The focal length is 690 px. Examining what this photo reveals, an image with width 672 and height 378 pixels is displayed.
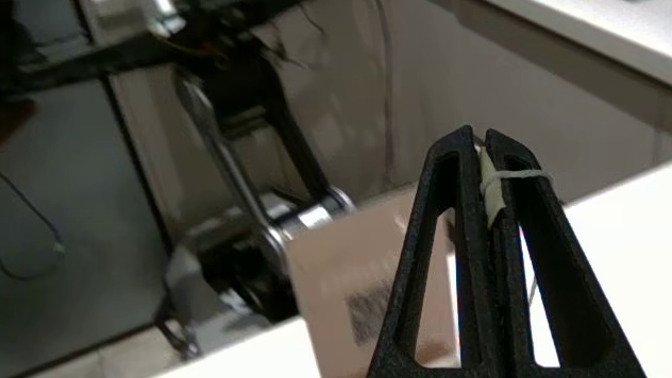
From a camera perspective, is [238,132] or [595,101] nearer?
[595,101]

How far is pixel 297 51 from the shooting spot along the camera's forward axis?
5.537 feet

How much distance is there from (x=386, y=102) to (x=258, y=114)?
22.45 inches

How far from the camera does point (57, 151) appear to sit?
5.234ft

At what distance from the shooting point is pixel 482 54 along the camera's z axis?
53.74 inches

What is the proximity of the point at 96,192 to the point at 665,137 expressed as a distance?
49.69 inches

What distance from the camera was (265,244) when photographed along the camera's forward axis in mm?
1342

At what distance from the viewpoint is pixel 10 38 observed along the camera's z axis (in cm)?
119.0

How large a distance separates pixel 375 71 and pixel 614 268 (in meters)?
1.319

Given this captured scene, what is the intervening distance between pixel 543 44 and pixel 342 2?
653 mm

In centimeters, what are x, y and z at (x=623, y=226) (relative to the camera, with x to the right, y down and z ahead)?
(25.6, 3.4, 58.7)

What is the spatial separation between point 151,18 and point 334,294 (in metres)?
1.034

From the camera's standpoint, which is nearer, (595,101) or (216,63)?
(595,101)

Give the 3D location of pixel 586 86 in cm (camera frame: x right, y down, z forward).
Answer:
(40.6, -16.6, 107.7)

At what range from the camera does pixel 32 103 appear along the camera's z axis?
1167 mm

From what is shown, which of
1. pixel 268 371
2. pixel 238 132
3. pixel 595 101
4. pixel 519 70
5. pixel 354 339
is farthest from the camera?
pixel 238 132

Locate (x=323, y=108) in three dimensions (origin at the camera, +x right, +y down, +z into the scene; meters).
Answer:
(-0.025, -0.206, 1.800)

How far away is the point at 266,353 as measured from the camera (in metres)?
0.537

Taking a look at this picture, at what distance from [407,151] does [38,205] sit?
3.033ft

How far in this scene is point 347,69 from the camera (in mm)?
1772

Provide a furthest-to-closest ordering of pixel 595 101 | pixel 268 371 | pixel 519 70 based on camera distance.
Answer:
pixel 519 70 > pixel 595 101 > pixel 268 371

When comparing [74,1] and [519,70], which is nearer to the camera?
[519,70]

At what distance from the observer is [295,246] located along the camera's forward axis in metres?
0.397
